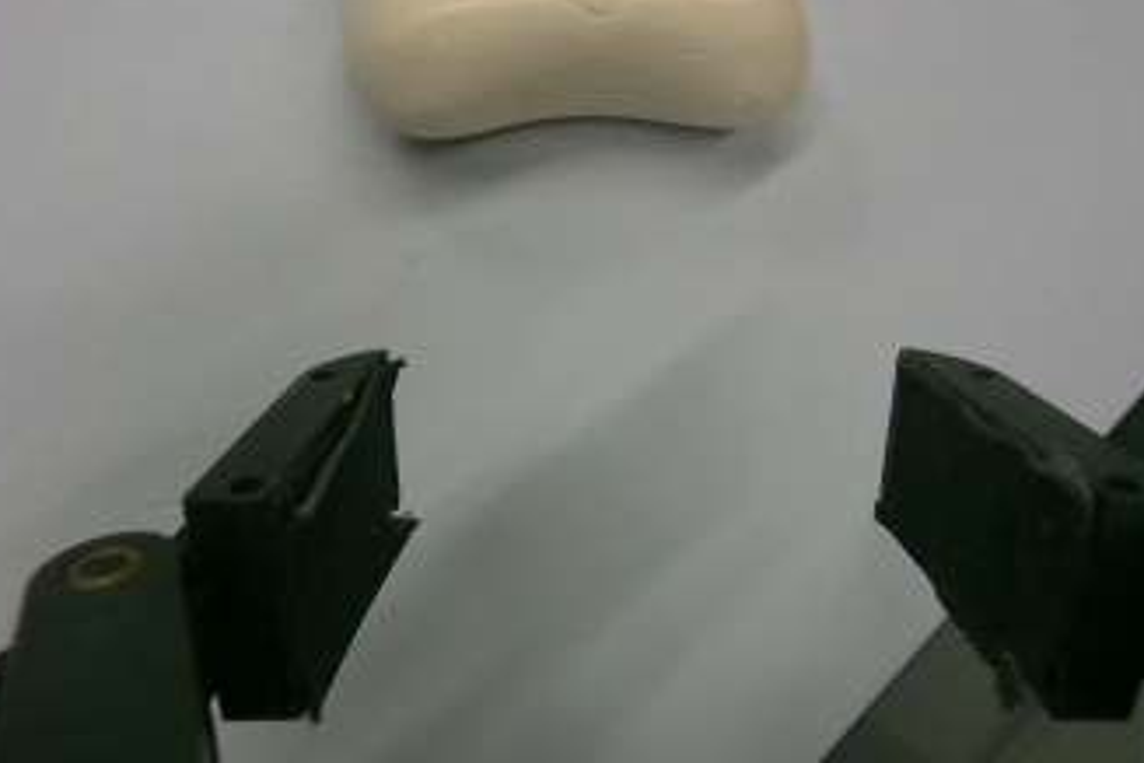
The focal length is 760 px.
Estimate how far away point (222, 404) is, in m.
0.134
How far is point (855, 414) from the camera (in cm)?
14.7
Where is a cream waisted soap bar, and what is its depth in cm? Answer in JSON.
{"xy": [523, 22], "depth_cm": 14.0}
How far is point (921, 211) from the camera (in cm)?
16.7
